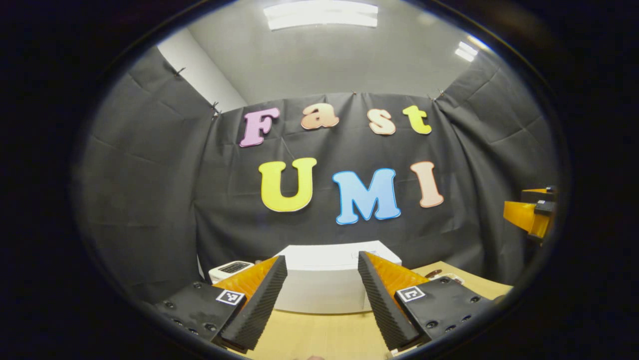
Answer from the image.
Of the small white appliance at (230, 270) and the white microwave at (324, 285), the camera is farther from the small white appliance.
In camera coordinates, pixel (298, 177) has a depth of 89cm.
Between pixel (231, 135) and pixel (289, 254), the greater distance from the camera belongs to pixel (231, 135).
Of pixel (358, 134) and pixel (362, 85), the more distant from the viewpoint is pixel (362, 85).
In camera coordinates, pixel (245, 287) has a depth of 8cm.
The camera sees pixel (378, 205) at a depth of 81cm.
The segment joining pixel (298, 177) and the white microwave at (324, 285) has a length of 65cm.
